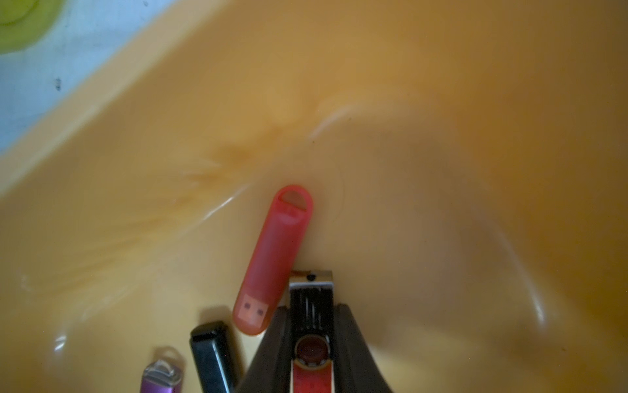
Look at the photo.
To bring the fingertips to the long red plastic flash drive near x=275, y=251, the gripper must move 0.015 meters left, 0.027 meters up and 0.009 meters forward.
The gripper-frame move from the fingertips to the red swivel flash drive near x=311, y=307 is 0.000 meters left, 0.014 meters up and 0.005 meters back.
